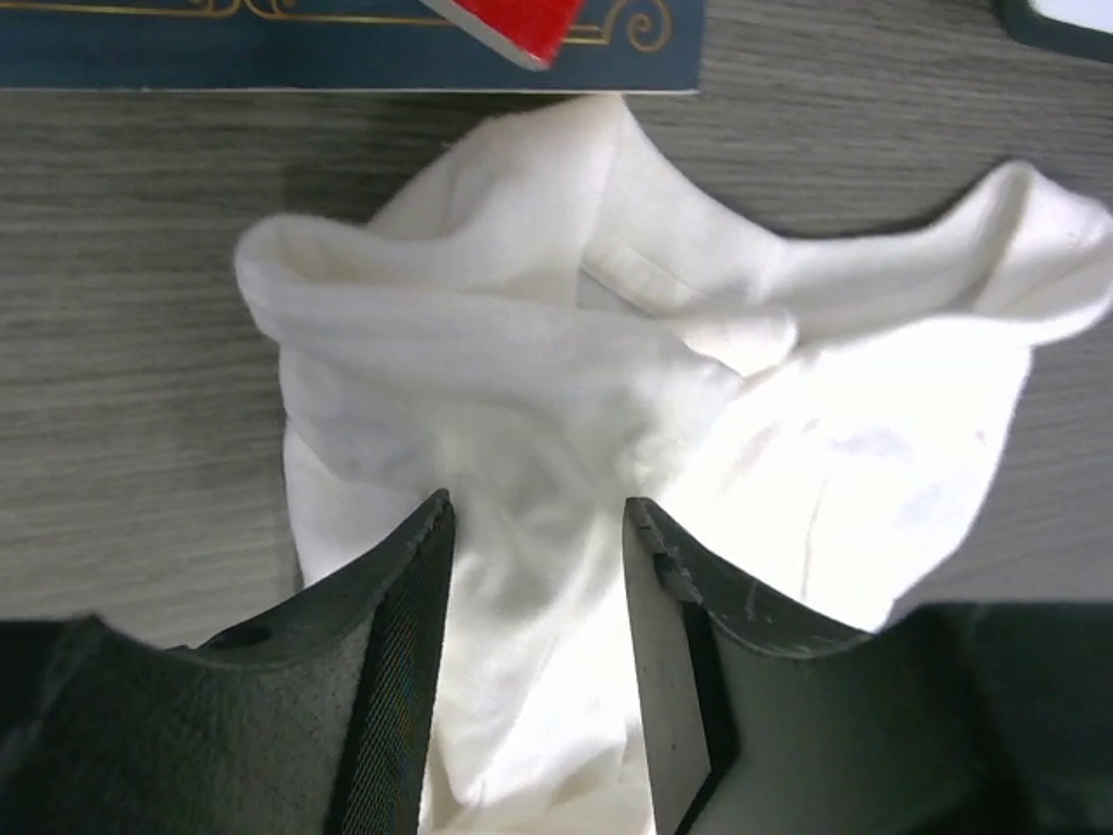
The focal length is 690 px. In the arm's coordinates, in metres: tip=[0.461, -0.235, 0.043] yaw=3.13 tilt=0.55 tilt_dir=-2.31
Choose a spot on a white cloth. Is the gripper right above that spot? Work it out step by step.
White cloth: at (553, 338)
Spot straight below the gripper: (537, 497)
Offset right in the picture ≈ 0.005 m
Offset up in the picture ≈ 0.037 m
Picture right, in the arm's axes = (cos(yaw), sin(yaw)) = (cos(3.13), sin(3.13)) = (-1.000, 0.012)
Picture up, in the arm's axes = (-sin(yaw), cos(yaw)) = (-0.012, -1.000)
Move = offset right × picture right + offset up × picture up = 0.005 × (-1.000, 0.012) + 0.037 × (-0.012, -1.000) = (-0.005, -0.037) m
New position = tip + move = (0.461, -0.235) + (-0.005, -0.037) = (0.456, -0.272) m
Length of the move = √((-0.005)² + (-0.037)²) = 0.037 m
Lined up (within 0.02 m)? 0.037 ≥ 0.02, so no
